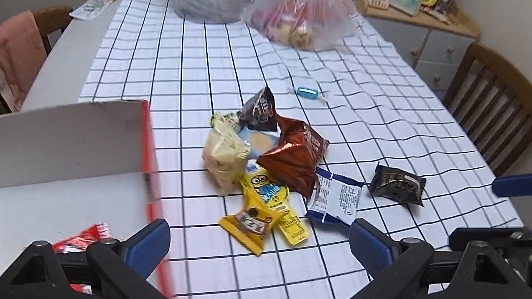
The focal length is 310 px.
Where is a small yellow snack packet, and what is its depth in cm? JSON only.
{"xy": [250, 224], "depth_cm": 31.6}
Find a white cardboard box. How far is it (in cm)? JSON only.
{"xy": [16, 179], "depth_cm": 30.2}
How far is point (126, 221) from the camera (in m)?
0.312
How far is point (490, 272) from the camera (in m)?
0.066
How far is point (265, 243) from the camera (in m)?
0.324
